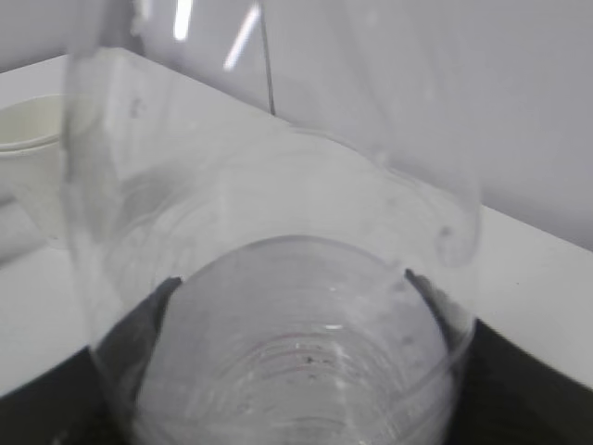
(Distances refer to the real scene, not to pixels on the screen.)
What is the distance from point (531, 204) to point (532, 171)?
0.03 meters

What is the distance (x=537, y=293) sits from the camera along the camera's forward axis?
0.26m

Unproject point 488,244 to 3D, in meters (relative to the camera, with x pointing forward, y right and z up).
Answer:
(0.295, 0.123, -0.025)

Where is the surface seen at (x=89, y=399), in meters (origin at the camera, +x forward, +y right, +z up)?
(0.068, -0.031, -0.029)

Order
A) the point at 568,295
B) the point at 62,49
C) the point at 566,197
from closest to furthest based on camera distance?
1. the point at 568,295
2. the point at 566,197
3. the point at 62,49

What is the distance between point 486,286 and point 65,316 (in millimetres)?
248

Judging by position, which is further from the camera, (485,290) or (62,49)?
(62,49)

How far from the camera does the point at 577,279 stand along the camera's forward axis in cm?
26.4

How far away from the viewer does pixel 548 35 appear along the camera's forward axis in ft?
0.85

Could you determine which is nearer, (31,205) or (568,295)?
(568,295)

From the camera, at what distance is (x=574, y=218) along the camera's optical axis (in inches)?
11.79

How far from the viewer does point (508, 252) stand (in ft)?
0.94

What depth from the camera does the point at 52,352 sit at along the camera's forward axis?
0.25m

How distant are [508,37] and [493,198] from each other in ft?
0.38

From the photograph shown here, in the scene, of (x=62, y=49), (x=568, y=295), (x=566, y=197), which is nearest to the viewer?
(x=568, y=295)

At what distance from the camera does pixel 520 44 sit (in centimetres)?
27.3

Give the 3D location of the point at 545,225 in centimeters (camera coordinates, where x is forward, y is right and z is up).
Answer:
(31.7, 17.1, -1.4)

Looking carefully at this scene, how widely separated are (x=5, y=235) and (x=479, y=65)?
0.36m

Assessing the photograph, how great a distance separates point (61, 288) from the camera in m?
0.29

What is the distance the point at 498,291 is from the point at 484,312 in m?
0.02

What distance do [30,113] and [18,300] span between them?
125mm

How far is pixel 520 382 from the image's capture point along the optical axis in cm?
7.1
